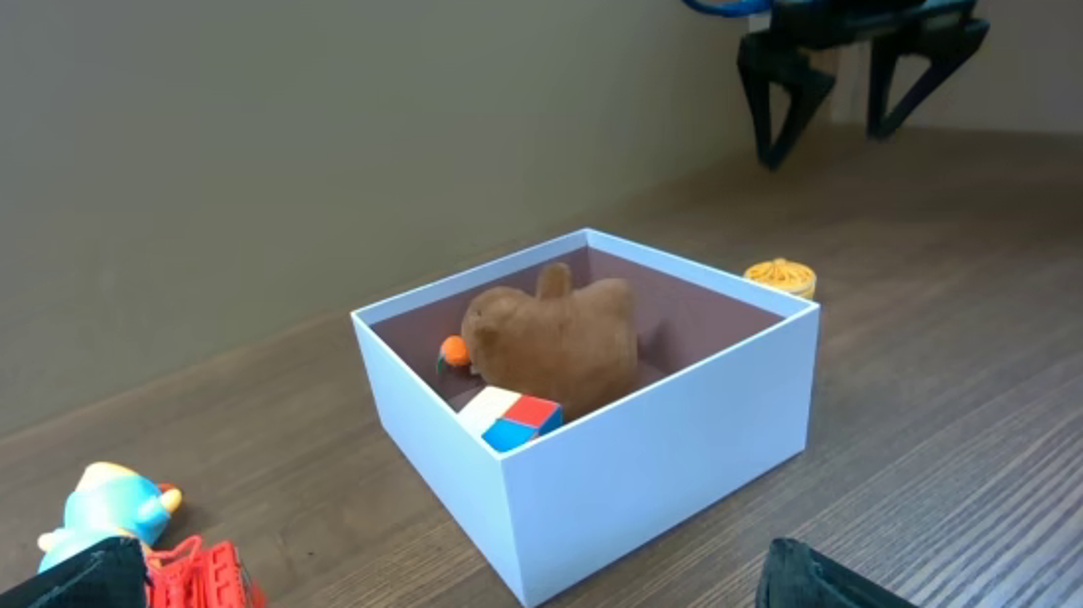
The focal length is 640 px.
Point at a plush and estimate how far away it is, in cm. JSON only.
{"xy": [553, 340], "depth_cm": 39.1}
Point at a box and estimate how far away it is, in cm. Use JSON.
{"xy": [561, 502], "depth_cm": 27.4}
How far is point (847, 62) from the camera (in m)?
0.909
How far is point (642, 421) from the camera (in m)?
0.279
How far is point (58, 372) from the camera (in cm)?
54.8
